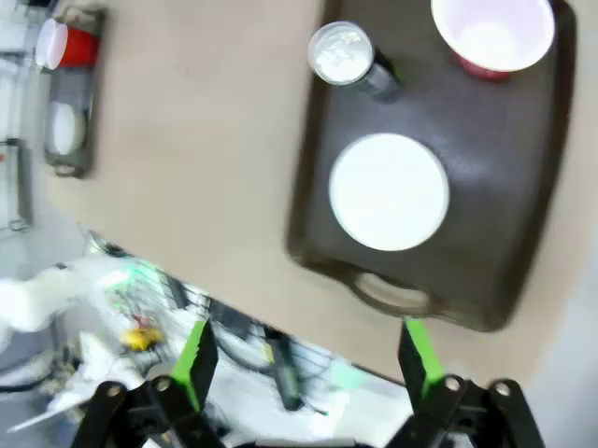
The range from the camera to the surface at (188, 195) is 52 centimeters.
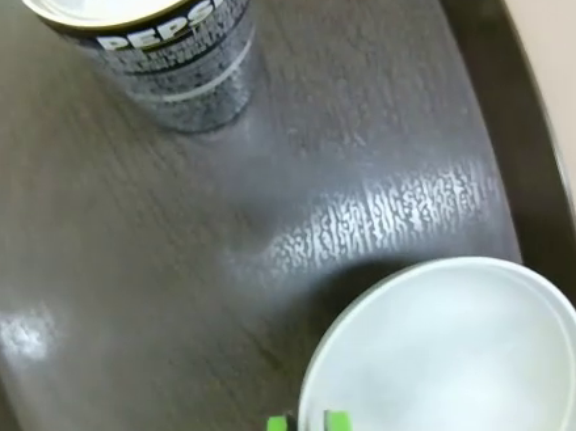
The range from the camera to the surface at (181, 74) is 12 centimeters.
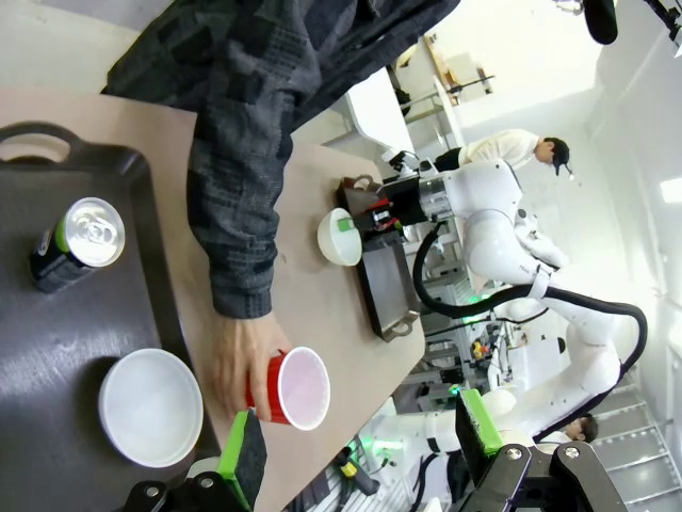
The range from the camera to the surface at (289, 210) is 69 centimeters.
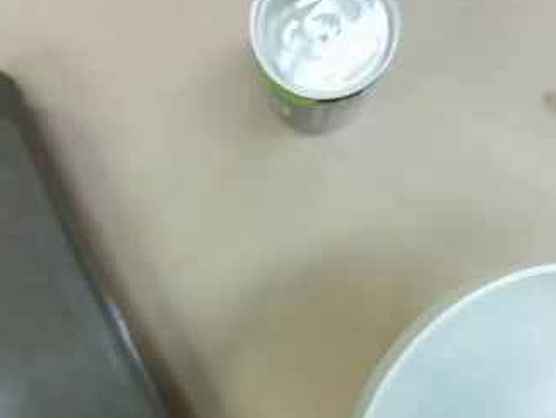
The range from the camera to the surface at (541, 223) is 32 centimeters.
